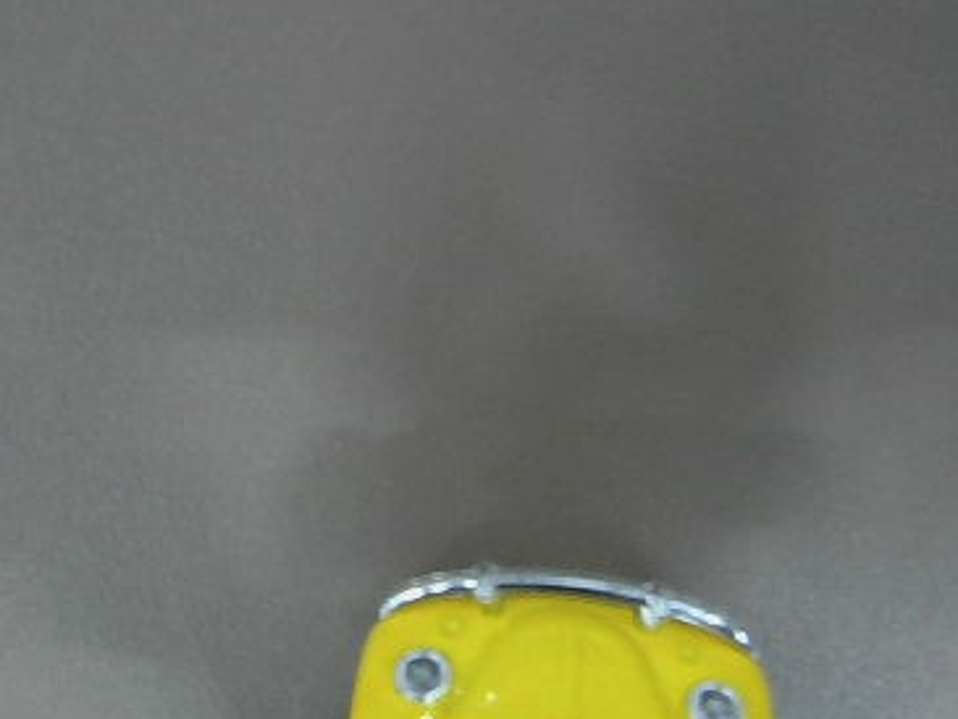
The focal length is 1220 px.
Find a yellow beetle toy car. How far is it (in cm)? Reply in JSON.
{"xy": [528, 701], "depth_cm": 12.8}
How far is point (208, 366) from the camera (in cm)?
15.3
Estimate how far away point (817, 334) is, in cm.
15.9
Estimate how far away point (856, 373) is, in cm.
16.0
